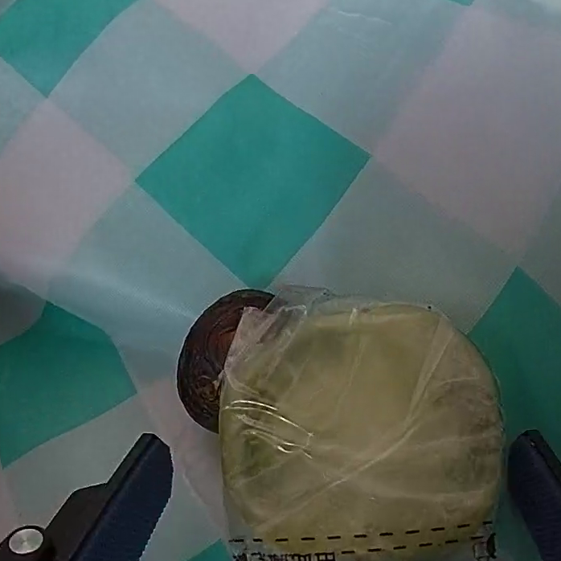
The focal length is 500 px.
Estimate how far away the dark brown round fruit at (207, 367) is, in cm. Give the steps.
Physical size ≈ 3.6 cm
Edge pixels: (188, 413), (241, 290)
Apparent size = √((241 - 188)² + (413 - 290)²) = 134 px
Depth = focal length × physical size / apparent size = 500 × 3.6 / 134 = 13.4 cm
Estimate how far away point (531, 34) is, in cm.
10.8
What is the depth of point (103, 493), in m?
0.086
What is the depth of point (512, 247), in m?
0.118
